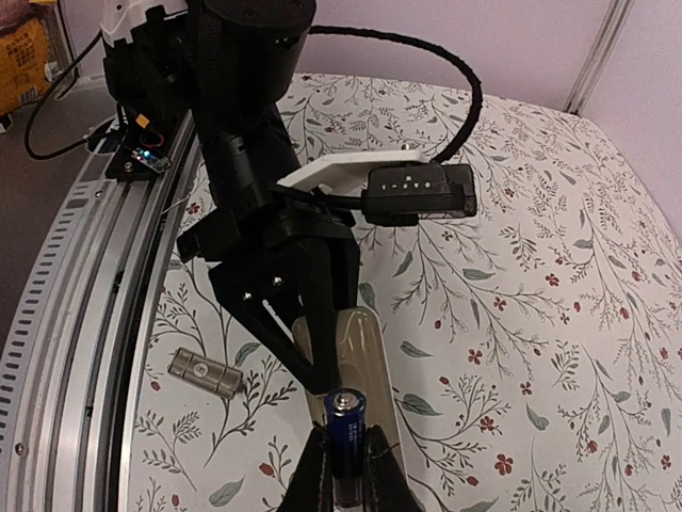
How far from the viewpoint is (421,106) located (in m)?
0.515

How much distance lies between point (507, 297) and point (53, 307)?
42.7 cm

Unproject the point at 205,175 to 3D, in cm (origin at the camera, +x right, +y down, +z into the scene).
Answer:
(-15.2, -8.6, 37.6)

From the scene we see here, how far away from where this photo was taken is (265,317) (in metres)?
0.192

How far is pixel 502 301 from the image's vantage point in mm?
316

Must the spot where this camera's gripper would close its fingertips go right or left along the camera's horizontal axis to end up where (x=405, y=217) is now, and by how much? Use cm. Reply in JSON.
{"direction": "right", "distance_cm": 3.0}

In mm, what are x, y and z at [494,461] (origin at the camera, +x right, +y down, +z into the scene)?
(115, 157, 228)

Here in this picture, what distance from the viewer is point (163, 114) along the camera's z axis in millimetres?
212

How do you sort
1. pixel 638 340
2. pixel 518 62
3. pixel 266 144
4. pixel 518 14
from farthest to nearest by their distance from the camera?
1. pixel 518 62
2. pixel 518 14
3. pixel 638 340
4. pixel 266 144

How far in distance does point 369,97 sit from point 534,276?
1.147 feet

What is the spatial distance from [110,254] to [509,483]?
0.402 metres

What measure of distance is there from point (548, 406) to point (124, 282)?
38.7cm

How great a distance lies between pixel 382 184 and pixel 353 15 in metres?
0.498

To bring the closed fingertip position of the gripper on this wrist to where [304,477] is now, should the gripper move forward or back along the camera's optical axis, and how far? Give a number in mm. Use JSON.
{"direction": "back", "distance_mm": 26}

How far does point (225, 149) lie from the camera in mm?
193

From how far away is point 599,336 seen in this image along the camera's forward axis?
0.982ft

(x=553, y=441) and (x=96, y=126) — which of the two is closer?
(x=553, y=441)

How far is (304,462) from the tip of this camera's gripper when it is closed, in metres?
0.023

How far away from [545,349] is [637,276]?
208 mm

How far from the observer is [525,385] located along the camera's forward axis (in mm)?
266

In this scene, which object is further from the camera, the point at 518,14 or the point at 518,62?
the point at 518,62

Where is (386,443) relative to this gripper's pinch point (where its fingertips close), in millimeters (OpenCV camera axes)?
(9, -6, -12)

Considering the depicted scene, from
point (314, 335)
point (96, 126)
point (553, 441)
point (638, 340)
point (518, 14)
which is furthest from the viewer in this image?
point (518, 14)

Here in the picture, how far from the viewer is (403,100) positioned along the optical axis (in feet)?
1.698

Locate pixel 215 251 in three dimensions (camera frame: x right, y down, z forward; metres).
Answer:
(-0.060, -0.001, 0.166)

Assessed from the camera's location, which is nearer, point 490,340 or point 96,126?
point 490,340

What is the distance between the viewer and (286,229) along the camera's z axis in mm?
163
